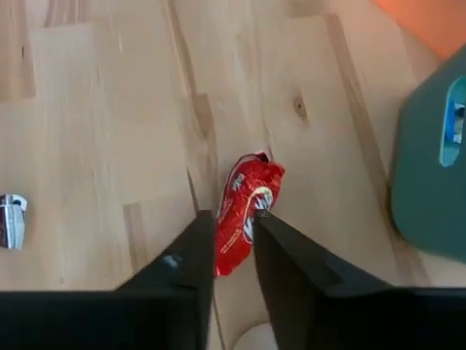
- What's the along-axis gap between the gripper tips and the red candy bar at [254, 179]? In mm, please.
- 58 mm or so.
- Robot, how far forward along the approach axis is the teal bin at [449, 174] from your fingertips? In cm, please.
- 4.4 cm or so.
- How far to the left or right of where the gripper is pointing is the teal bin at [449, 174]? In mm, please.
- It's 103 mm right.
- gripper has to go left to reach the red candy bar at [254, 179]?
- nope
